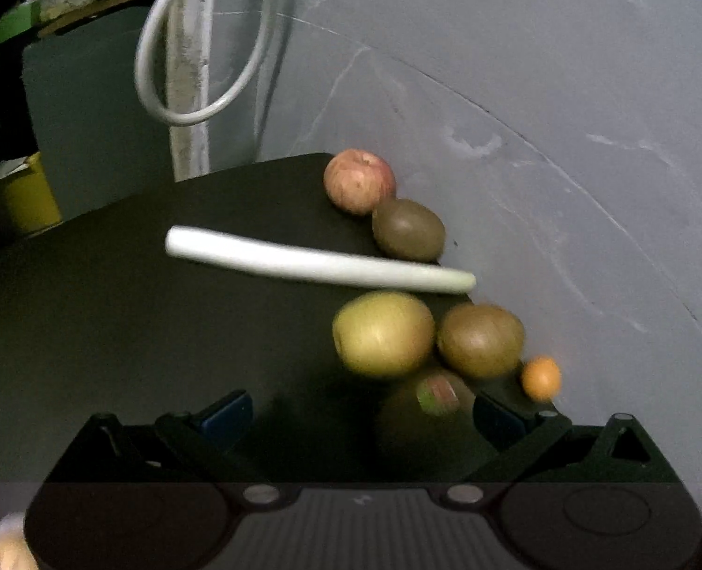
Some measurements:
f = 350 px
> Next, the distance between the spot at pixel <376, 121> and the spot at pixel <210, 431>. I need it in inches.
My estimate is 12.8 inches.
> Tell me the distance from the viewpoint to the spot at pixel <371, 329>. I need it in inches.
Maybe 7.8 inches.
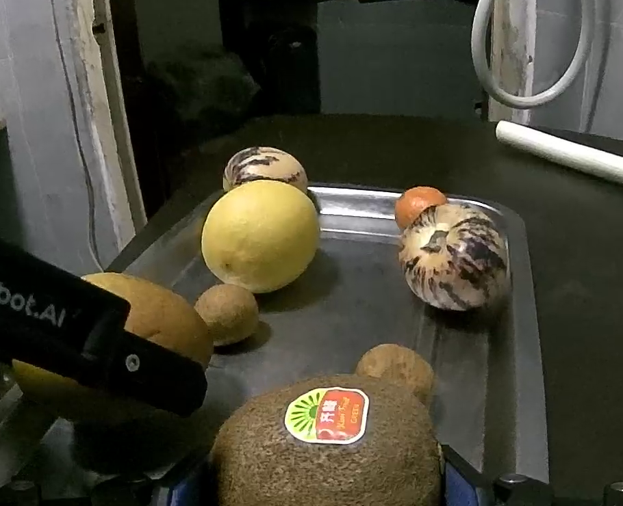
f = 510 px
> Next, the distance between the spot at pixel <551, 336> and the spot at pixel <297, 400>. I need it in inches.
My estimate is 6.1 inches.
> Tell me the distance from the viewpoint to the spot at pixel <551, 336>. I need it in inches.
Maybe 8.7 inches.
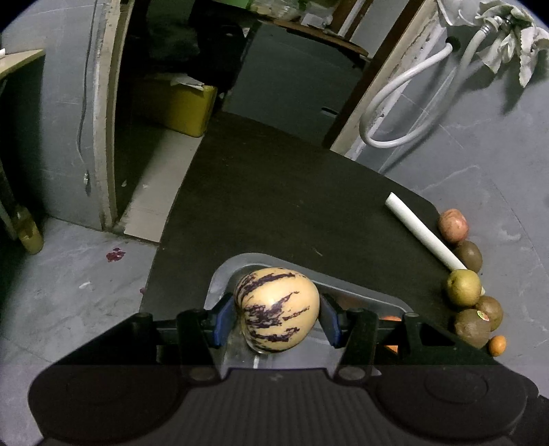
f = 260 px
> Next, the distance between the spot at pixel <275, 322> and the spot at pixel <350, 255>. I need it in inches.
My estimate is 6.2 inches.
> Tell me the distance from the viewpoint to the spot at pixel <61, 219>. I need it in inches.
Maybe 32.8 inches.
